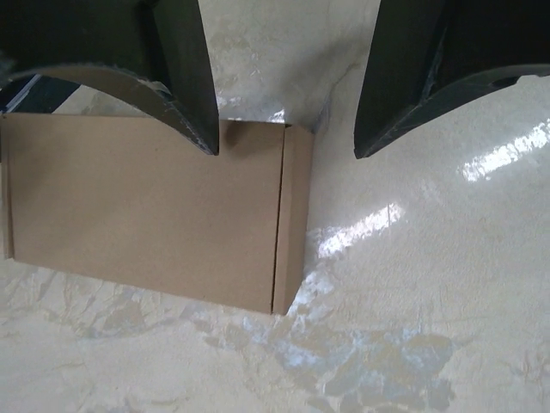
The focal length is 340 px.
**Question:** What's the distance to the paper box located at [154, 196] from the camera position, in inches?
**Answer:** 6.7 in

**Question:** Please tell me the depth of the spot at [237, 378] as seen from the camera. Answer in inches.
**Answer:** 9.0 in

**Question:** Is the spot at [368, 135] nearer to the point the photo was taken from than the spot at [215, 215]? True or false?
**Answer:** true

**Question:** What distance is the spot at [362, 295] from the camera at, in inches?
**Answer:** 7.8 in

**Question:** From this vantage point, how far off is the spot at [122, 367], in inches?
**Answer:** 10.2 in

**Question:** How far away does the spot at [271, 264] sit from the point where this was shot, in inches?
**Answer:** 6.3 in

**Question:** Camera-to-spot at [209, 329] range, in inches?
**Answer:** 9.1 in

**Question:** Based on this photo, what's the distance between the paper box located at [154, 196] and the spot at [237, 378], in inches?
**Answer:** 5.6 in

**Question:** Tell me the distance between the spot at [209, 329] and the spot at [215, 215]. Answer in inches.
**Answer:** 4.3 in

